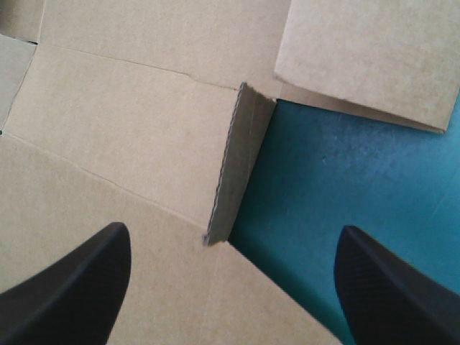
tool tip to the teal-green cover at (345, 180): 0.12 meters
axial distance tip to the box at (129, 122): 0.19 meters
